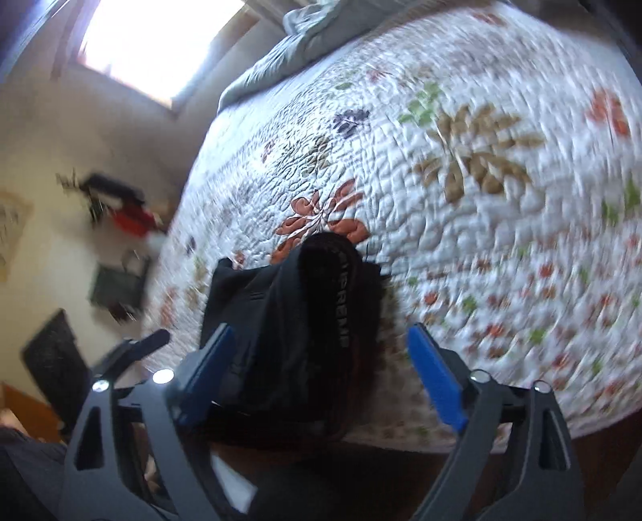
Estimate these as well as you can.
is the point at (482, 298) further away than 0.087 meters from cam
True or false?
True.
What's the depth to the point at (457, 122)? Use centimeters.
20.6 centimeters.
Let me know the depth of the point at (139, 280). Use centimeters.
192.1 centimeters.
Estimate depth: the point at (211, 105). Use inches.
71.2 inches.
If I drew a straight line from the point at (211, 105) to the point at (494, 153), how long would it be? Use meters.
2.475 meters.
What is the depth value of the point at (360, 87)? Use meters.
0.367 meters.
